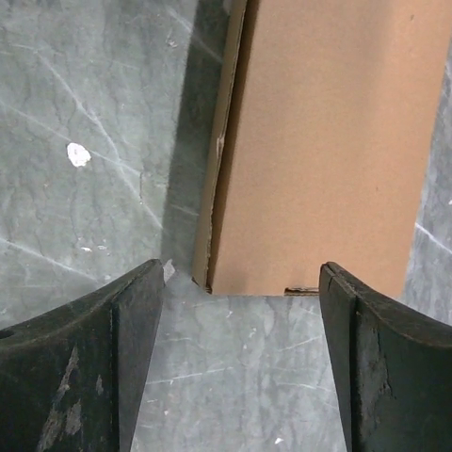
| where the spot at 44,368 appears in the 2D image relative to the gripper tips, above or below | below |
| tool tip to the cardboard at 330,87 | 10.4 cm |
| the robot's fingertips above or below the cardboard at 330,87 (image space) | below |
